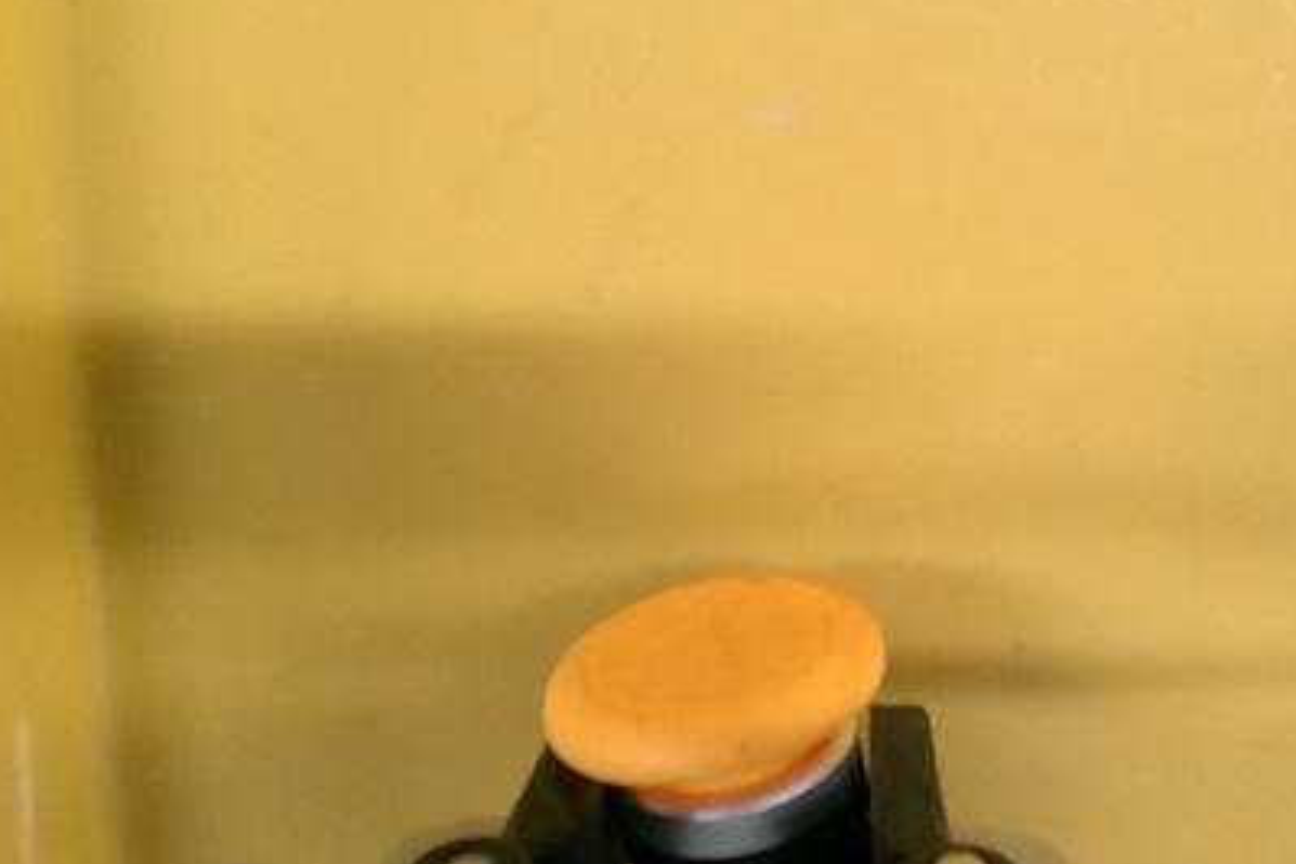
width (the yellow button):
39 mm
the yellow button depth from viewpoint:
139 mm
